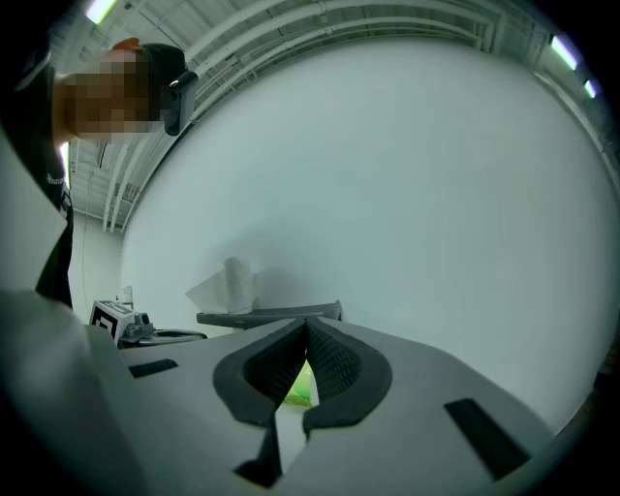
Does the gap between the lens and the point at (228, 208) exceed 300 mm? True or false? True
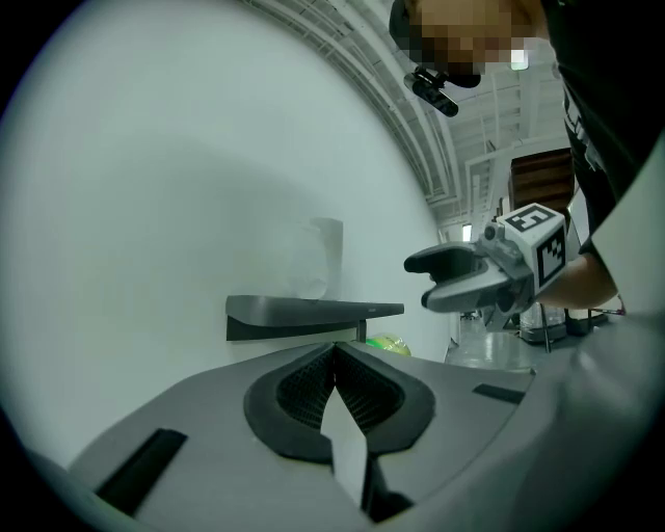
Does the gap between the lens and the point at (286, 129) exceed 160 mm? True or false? True
